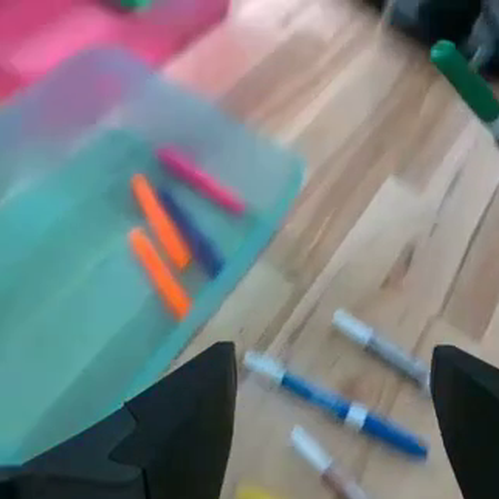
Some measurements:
Splitting the image down the middle and listing items per half, on which half's list, right or left, does the green marker at (451,62) appear?
(A) left (B) right
B
If something were placed exactly halfway between the green marker at (451,62) and the orange marker at (168,287), would it appear to the right of the green marker at (451,62)?
(A) no (B) yes
A
If a banner gradually covered the image from the bottom up, which of the green marker at (451,62) or the orange marker at (168,287) would be hidden first?
(A) the orange marker (B) the green marker
A
If a tool sits on the right side of the red marker at (172,157) in the camera's view and pushes it sideways, will the red marker at (172,157) move away from the gripper?
(A) no (B) yes
B
Turning the image 90 degrees counterclockwise, in which half would the red marker at (172,157) land, bottom or top?
(A) top (B) bottom
B
